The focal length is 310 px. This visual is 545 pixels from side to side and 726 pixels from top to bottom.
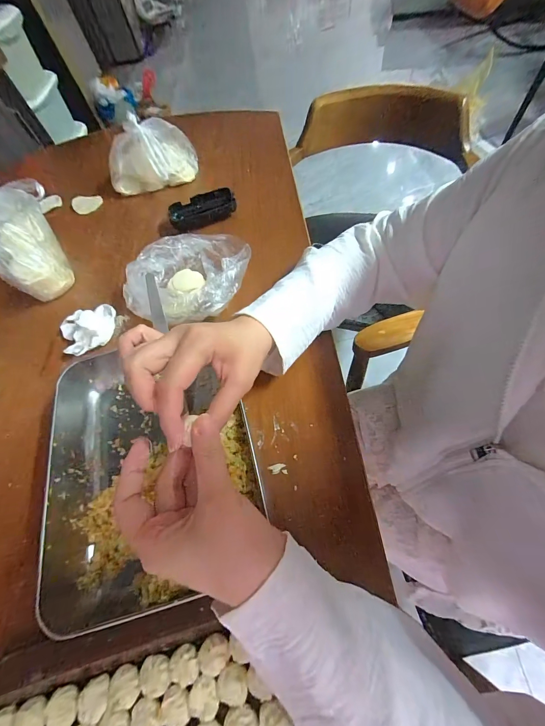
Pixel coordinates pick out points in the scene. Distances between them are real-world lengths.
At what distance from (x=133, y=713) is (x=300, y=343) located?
1.082 ft

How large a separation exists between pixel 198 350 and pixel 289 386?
14.9cm

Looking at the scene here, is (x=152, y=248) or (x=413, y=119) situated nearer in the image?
(x=152, y=248)

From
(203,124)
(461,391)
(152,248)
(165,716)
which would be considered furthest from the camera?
(203,124)

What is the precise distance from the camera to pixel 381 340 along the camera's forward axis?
0.543 metres

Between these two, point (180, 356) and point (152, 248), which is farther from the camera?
point (152, 248)

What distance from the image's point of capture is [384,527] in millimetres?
477

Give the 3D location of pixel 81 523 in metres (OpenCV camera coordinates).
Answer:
(-0.185, 0.156, 0.298)

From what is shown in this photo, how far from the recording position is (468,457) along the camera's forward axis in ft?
0.975

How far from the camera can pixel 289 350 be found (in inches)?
12.48

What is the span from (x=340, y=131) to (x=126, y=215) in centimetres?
68.9

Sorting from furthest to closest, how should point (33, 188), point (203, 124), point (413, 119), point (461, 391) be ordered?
point (413, 119), point (203, 124), point (33, 188), point (461, 391)

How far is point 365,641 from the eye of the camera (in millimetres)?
188

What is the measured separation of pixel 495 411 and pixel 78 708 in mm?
403

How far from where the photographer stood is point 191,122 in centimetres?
65.7

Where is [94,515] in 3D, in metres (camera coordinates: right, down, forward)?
(-0.173, 0.149, 0.299)

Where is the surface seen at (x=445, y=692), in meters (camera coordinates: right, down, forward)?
(0.105, 0.200, 0.187)

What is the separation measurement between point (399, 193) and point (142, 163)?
1.882 m

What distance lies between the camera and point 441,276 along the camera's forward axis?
33.6 cm

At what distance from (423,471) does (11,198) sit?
73.6 cm

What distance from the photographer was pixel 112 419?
0.366 metres

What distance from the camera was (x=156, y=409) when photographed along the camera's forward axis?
0.223 m

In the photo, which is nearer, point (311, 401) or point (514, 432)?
point (514, 432)
